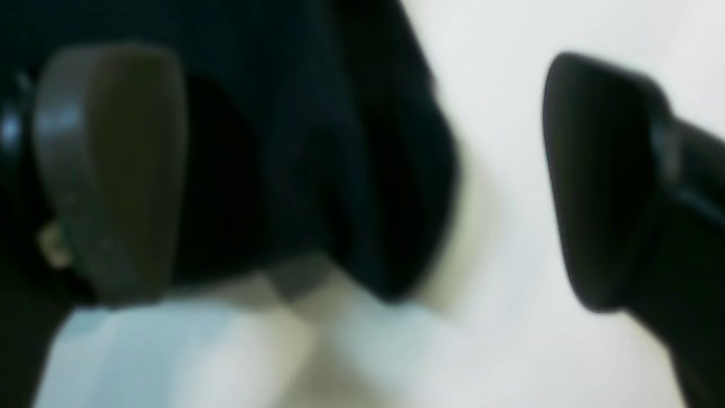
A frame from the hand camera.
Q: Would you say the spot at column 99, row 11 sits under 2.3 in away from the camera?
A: No
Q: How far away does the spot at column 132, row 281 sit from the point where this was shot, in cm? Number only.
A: 8
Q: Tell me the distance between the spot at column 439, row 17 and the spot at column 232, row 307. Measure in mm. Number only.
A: 89
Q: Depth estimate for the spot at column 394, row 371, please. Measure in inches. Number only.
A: 7
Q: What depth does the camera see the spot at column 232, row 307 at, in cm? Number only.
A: 16
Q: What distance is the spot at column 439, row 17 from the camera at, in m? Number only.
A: 0.15
